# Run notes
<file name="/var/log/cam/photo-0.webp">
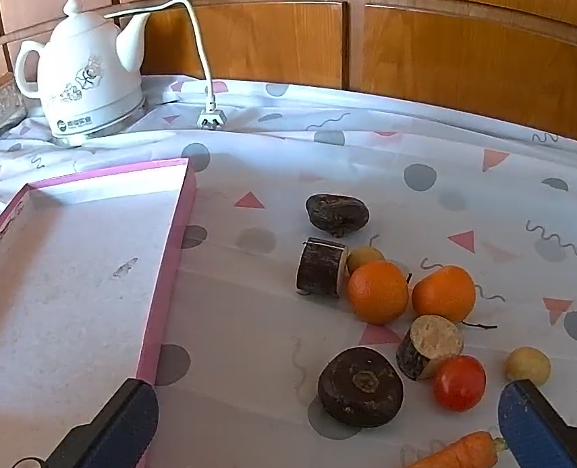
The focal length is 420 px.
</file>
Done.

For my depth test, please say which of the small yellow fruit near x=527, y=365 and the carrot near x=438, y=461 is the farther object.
The small yellow fruit.
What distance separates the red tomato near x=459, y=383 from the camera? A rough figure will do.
About 19 centimeters.
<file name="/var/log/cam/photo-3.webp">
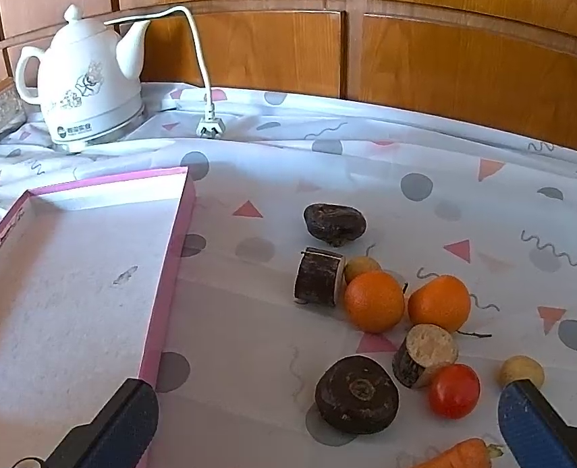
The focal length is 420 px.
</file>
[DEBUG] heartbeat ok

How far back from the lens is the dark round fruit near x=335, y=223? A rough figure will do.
About 32 centimeters.
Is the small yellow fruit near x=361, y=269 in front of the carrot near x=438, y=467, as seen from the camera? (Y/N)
N.
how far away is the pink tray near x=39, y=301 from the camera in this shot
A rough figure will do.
About 28 centimeters.
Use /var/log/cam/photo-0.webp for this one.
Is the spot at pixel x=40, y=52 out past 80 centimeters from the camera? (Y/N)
N.
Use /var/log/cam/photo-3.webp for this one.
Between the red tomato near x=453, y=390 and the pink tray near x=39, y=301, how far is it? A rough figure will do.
About 30 centimeters.
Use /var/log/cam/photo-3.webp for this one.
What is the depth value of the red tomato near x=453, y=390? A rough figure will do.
About 20 centimeters.
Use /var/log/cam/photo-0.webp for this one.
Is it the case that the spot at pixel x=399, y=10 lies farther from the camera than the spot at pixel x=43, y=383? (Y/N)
Y.
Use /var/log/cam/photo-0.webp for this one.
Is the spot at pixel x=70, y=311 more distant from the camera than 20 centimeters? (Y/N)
Y.
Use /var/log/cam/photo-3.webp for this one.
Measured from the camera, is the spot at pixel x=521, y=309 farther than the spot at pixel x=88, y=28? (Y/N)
N.
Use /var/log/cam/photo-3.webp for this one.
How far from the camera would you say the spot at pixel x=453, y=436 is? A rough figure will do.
About 20 centimeters.
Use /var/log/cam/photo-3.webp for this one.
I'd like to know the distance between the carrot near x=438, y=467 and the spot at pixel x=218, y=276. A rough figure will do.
About 20 centimeters.
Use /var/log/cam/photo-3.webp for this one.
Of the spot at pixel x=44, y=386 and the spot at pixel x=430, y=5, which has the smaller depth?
The spot at pixel x=44, y=386.
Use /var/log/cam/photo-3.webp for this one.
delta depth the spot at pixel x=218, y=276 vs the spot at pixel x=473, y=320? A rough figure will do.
About 4 centimeters.
